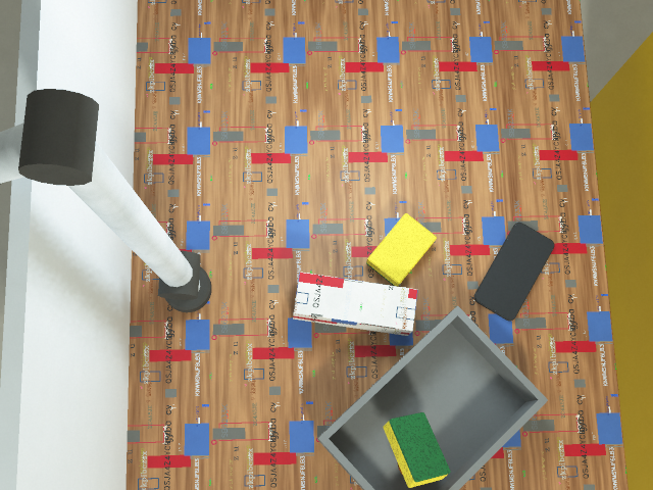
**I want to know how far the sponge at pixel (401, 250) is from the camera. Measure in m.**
1.43 meters

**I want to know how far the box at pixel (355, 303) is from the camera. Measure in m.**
1.38 meters

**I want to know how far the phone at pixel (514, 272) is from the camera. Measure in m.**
1.46 meters

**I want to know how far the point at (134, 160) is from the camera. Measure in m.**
1.49 meters

